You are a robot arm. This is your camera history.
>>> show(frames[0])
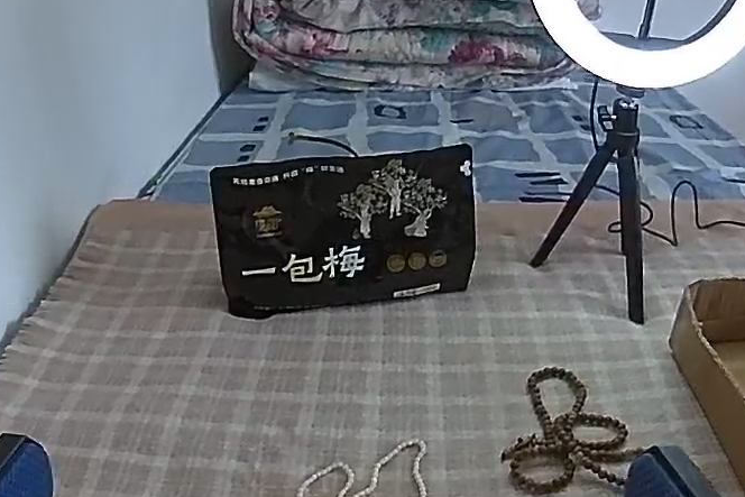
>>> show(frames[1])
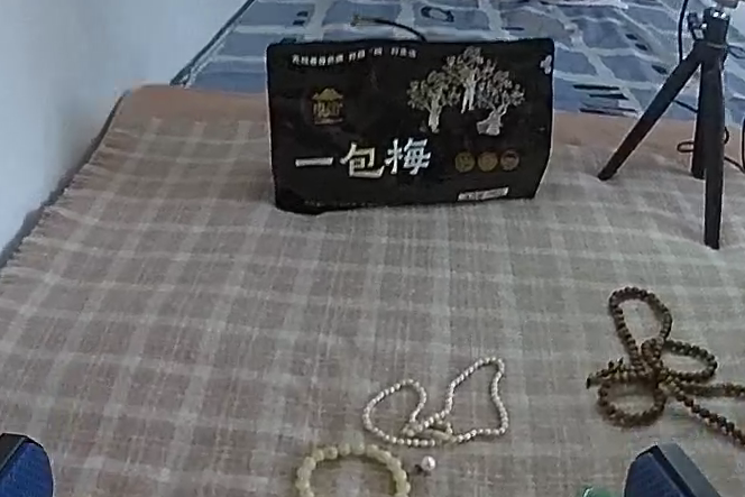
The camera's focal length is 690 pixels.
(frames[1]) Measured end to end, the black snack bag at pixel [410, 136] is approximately 239 mm.
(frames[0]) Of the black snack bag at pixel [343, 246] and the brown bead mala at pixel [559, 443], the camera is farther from the black snack bag.
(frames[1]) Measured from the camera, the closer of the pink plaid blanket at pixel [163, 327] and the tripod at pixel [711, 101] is the pink plaid blanket.
